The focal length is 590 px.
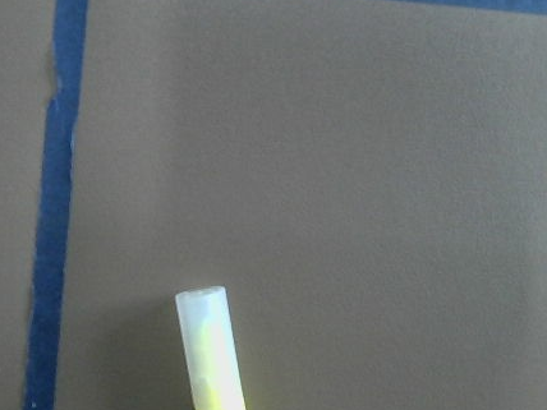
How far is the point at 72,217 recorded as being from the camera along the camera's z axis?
0.182m

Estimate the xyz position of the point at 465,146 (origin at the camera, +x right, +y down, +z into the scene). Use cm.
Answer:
(6.1, -1.9, 19.5)

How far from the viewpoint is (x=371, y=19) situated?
0.191m

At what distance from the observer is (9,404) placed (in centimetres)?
18.2

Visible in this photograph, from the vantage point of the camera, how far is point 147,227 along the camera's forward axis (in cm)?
18.5

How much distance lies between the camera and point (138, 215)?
18.5cm

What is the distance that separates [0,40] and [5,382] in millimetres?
108

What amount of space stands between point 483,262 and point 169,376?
0.353ft

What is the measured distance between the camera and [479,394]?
198mm

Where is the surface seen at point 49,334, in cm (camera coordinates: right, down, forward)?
(-7.1, 4.1, 18.3)

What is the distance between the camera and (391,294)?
194 millimetres

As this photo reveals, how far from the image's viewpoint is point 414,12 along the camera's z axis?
0.192m

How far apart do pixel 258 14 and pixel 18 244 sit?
4.14 inches

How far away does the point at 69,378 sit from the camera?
0.184m

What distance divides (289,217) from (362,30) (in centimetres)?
6.4

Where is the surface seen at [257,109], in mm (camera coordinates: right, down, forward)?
(-5, -30, 188)

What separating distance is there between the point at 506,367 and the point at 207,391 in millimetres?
98
